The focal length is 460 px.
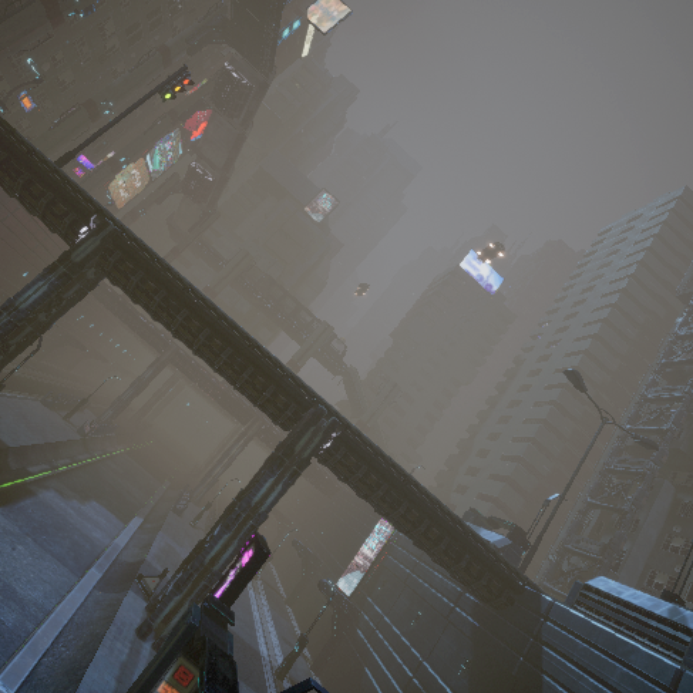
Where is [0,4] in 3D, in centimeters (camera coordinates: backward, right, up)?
(-3181, -2558, 2525)

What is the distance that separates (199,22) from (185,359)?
116 feet

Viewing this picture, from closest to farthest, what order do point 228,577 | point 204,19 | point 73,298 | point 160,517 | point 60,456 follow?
point 228,577 < point 73,298 < point 60,456 < point 160,517 < point 204,19

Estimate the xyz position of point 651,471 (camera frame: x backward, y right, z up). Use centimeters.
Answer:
(-3754, 2418, -989)

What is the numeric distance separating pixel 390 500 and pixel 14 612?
1528cm

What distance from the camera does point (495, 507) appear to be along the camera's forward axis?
2187 inches

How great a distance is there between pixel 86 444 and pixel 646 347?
7107cm

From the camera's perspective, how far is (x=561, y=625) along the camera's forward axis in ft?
66.6

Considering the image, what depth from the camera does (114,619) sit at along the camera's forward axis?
1853 centimetres

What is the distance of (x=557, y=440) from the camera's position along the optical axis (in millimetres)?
59323

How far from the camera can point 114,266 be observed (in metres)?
20.5

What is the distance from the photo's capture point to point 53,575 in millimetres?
20227

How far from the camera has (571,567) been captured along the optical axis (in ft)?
127

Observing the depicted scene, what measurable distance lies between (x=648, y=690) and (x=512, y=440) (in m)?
47.6

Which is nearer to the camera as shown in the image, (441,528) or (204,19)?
(441,528)

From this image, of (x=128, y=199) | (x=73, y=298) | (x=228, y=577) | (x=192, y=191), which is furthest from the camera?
(x=128, y=199)

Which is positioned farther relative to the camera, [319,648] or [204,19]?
[204,19]

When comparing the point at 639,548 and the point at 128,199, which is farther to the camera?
the point at 128,199

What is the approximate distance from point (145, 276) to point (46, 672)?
15.1 meters

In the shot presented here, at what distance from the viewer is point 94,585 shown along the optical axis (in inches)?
807

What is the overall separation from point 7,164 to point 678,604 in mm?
34159

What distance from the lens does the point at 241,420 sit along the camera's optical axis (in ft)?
180

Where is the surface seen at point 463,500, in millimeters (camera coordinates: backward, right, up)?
(-61202, 15162, -20044)
